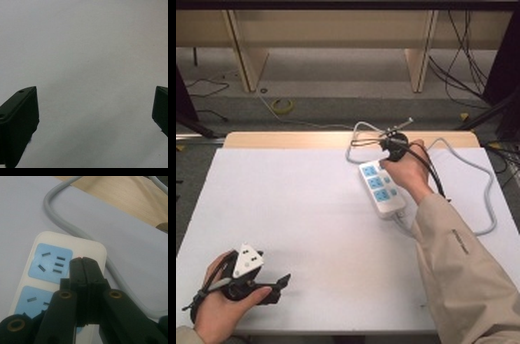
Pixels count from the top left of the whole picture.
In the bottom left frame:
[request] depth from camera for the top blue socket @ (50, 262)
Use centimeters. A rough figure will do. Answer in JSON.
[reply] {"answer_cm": 14}
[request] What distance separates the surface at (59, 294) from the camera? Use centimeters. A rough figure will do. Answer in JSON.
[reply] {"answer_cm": 7}
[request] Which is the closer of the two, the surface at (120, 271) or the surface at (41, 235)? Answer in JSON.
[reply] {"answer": "surface at (41, 235)"}
